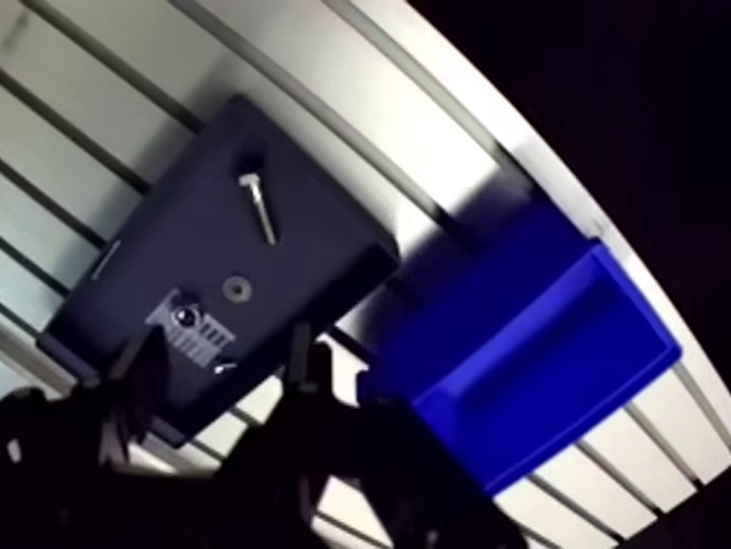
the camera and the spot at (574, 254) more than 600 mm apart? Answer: No.
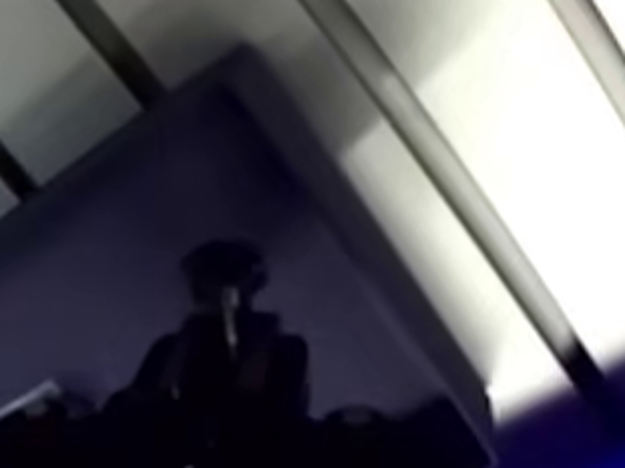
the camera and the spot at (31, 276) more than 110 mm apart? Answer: Yes.
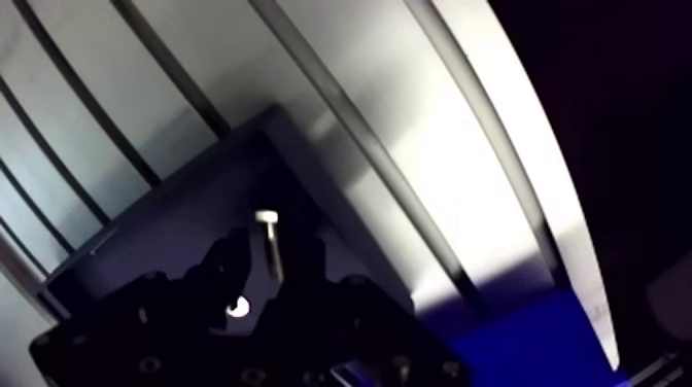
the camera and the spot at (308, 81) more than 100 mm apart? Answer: Yes.
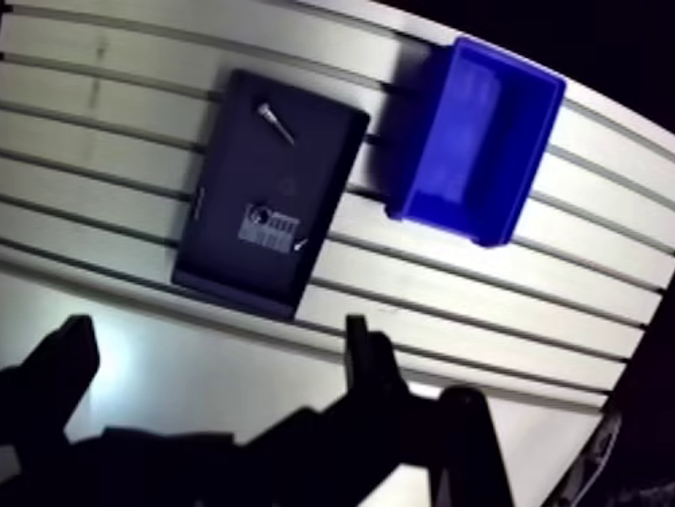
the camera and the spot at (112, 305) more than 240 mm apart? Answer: Yes.
